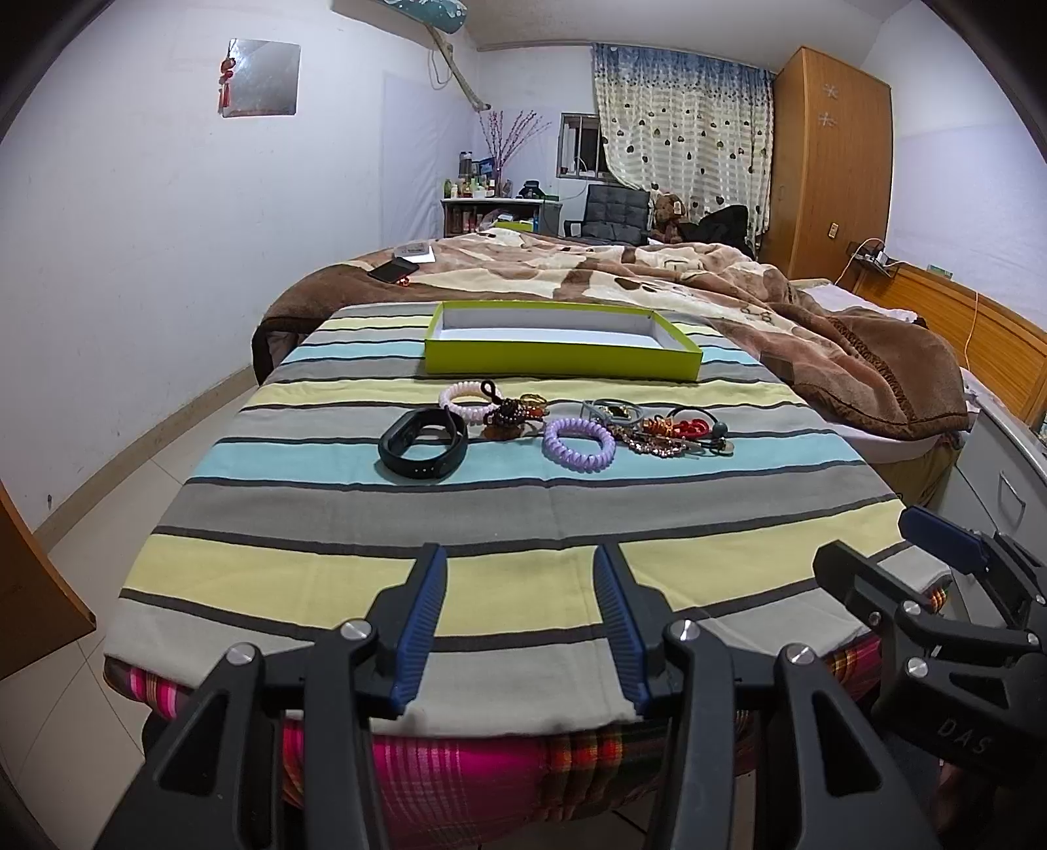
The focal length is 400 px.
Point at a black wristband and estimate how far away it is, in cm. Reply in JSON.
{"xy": [409, 426], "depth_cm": 27.3}
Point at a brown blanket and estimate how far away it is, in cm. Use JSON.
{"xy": [859, 388], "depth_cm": 59.5}
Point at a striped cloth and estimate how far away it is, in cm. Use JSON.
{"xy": [288, 526], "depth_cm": 20.0}
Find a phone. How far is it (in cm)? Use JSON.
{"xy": [398, 270], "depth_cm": 96.6}
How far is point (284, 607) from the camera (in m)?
0.156
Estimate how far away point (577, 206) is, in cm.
249.8
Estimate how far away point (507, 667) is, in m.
0.147
